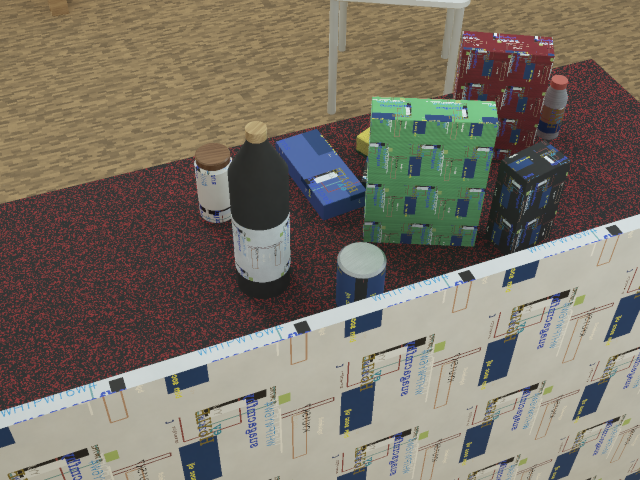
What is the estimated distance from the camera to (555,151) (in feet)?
4.514

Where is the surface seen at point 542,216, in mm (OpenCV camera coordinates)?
(366, -39, 1424)

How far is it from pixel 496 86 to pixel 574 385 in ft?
1.796

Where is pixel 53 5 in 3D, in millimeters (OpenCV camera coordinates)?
(-1017, -895, 3306)

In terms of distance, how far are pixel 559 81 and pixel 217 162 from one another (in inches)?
25.84

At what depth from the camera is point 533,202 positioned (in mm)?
1377

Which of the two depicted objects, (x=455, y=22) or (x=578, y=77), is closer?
(x=578, y=77)

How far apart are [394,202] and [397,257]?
10.1cm

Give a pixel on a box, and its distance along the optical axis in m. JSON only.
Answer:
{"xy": [321, 174], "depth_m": 1.537}

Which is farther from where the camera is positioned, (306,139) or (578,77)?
(578,77)

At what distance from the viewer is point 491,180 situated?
5.205 ft

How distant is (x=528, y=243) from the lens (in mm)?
1456

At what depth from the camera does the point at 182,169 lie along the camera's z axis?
159.8 centimetres

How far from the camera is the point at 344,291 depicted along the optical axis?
51.59 inches

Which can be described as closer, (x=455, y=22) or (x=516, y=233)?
(x=516, y=233)

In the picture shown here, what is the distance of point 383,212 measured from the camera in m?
1.421

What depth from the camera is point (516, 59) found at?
1470mm

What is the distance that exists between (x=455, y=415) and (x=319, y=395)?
0.256 metres
